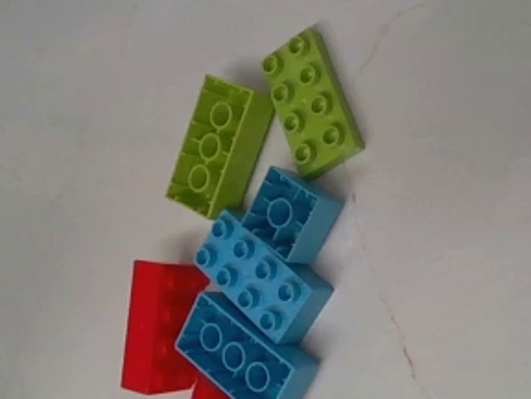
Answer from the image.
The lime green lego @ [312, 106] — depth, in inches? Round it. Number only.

13

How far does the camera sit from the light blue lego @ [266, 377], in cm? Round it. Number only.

33

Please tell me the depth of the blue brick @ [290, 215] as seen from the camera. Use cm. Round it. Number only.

32

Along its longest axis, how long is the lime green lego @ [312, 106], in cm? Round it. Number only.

6

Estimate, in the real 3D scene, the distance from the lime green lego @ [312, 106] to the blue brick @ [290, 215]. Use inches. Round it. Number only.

2

